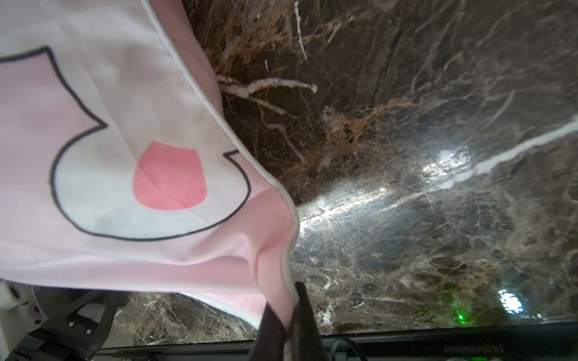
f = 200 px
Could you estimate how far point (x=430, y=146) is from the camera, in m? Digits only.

0.113

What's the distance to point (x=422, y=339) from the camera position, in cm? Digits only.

15.8

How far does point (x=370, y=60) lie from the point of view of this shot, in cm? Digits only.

11.0

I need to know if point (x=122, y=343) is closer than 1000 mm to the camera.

yes

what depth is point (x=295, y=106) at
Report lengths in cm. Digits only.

13.2

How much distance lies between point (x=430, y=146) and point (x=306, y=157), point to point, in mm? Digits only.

73

